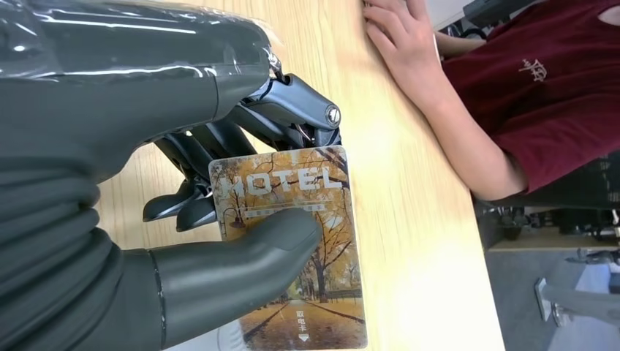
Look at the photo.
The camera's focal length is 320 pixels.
**Question:** What's the camera depth reading for the spot at pixel (456,129)? Give it in cm. Roughly is fine.
**Answer:** About 44 cm.

**Question:** What is the distance between the camera and the spot at pixel (539,159)? Give it in cm. Roughly is fine.
**Answer:** About 46 cm.

**Question:** How far are the spot at pixel (539,159) and the spot at pixel (456,129) from each other? Give it in cm. Roughly is fine.
**Answer:** About 14 cm.

